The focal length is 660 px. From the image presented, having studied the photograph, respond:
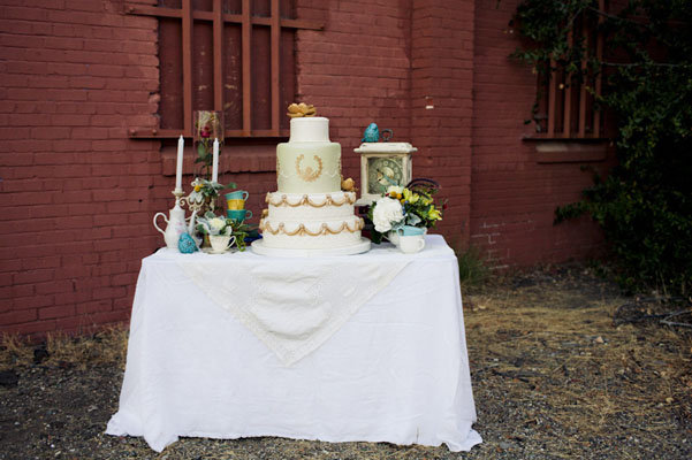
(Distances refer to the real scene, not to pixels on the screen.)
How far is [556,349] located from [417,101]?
258 cm

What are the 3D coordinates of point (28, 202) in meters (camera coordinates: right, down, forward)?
(-2.19, -0.19, 4.57)

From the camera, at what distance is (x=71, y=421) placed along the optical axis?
363cm

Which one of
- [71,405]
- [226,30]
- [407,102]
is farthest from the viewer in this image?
[407,102]

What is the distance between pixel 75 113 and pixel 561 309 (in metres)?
4.38

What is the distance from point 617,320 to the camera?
18.3ft

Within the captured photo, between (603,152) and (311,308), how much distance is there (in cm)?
578

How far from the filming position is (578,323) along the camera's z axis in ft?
18.3

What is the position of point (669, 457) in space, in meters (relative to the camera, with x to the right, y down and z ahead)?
(1.60, 1.12, 3.28)

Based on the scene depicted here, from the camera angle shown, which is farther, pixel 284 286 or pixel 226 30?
pixel 226 30

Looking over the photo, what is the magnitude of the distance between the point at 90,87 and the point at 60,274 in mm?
1343

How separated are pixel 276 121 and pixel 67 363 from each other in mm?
2409

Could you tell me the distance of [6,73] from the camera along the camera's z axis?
14.5 feet

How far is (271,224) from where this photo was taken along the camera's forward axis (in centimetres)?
336

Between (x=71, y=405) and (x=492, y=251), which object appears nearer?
(x=71, y=405)

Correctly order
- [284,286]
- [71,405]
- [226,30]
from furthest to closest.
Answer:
1. [226,30]
2. [71,405]
3. [284,286]

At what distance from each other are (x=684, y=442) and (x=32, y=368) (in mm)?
3921

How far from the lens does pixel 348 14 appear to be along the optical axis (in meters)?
5.70

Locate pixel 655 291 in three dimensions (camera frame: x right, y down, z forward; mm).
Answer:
(2972, 591, 6363)

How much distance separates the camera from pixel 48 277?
185 inches

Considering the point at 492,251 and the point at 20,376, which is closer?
the point at 20,376

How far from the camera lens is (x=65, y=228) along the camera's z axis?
4711mm

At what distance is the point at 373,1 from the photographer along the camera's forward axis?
587cm
